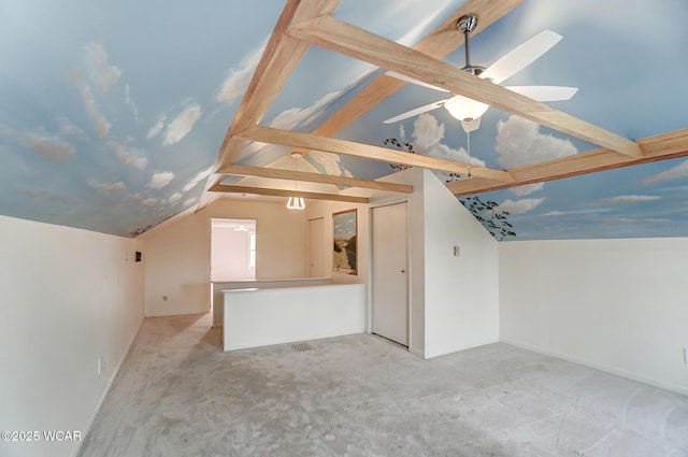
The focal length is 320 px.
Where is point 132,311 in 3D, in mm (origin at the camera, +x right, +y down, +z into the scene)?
(-3037, 1190, 4656)

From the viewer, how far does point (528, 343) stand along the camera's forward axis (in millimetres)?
4348

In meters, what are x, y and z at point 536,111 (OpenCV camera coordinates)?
(1.17, -0.71, 1.97)

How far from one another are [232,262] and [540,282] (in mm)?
9413

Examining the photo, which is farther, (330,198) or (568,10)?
(330,198)

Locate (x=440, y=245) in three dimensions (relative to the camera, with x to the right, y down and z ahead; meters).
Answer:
(1.23, 0.22, 4.16)

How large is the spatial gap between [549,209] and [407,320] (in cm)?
216

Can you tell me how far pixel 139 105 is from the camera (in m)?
1.23

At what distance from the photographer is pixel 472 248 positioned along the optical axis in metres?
4.48

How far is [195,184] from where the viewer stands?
3.29 meters

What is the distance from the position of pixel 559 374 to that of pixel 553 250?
1499 mm

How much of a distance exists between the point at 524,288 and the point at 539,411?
207cm

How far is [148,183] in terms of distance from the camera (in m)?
2.33

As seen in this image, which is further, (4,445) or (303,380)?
(303,380)

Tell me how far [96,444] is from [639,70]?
4234mm

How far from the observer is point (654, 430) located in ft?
7.88

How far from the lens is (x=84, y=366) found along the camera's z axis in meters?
2.28

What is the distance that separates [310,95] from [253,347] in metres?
3.31

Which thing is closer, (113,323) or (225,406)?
(225,406)

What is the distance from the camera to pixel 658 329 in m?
3.25

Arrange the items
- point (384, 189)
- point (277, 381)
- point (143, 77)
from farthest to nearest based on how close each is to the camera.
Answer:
point (384, 189) > point (277, 381) > point (143, 77)

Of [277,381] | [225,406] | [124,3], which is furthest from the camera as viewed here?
[277,381]

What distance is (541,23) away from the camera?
199 centimetres
